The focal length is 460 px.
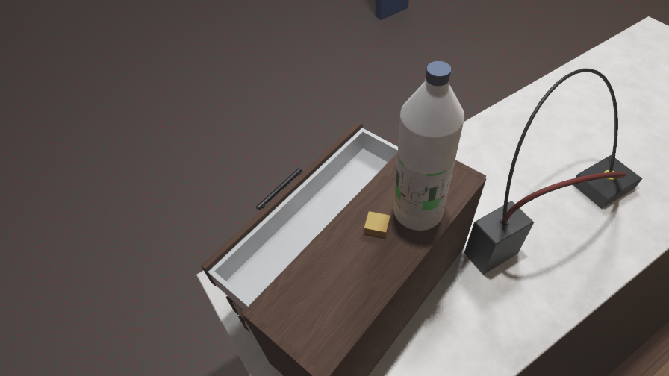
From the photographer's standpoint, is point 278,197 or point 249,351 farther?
point 249,351

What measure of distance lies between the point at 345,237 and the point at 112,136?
76.46 inches

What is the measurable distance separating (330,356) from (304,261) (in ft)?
0.54

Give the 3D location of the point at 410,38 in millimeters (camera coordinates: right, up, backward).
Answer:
(443, 876, -2673)

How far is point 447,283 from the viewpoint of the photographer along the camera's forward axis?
1.01 metres

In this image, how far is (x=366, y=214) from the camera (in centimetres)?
82.1

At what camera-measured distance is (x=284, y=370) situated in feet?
2.74

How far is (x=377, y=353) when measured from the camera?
2.812ft

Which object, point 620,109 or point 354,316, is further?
point 620,109

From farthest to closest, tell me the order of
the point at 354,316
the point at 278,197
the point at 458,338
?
the point at 458,338 > the point at 278,197 > the point at 354,316

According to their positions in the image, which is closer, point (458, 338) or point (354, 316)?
point (354, 316)

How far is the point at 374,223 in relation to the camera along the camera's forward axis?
0.79 m

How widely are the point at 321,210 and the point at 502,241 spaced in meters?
0.37

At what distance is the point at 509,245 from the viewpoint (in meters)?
0.96

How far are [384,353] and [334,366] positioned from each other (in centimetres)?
28.6

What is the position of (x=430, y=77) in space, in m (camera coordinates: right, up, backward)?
(0.120, 0.139, -0.574)

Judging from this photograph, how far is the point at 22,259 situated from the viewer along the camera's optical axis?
190.3 centimetres

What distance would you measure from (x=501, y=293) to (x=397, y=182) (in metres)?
0.43

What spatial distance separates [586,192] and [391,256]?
63.6 centimetres

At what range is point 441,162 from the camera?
654 mm

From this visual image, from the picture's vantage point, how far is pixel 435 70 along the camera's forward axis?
57.3 cm

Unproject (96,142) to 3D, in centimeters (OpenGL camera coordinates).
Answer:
(-119.8, 23.1, -230.2)

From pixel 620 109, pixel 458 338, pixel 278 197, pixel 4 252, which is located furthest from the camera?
pixel 4 252
